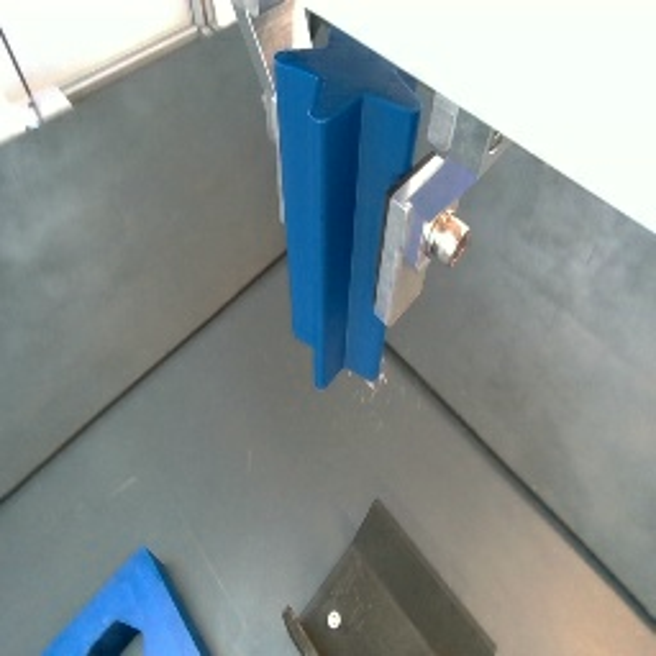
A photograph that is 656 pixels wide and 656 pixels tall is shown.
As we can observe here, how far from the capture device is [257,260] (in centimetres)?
50.0

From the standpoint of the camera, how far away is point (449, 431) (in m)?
0.41

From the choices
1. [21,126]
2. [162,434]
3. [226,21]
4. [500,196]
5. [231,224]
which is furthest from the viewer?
[226,21]

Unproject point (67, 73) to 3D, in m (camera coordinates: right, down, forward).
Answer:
(-0.466, -0.357, 0.733)

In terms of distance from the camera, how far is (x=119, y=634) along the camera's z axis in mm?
304

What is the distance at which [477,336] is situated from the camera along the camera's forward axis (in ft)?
1.32

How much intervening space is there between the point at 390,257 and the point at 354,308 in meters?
0.04

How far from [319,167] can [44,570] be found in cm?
39.3

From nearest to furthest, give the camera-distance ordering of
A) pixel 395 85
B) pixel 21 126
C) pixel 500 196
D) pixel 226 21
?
pixel 395 85 < pixel 500 196 < pixel 21 126 < pixel 226 21

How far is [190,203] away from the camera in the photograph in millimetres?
452

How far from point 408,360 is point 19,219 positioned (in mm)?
398

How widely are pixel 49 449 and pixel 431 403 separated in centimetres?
38.9

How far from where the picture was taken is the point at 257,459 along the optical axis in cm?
39.9

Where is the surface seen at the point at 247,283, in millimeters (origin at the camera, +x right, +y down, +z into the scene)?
(-90, -44, 495)

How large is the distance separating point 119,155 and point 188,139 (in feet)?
0.24

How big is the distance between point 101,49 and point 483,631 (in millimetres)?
909

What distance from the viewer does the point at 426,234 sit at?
0.11 m

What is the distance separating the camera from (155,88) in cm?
42.5

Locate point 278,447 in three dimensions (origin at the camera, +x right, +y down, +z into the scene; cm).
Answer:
(-4.3, 8.8, 40.6)

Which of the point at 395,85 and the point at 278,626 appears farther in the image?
the point at 278,626

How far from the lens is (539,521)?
0.37m

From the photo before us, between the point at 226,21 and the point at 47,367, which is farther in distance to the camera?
the point at 226,21
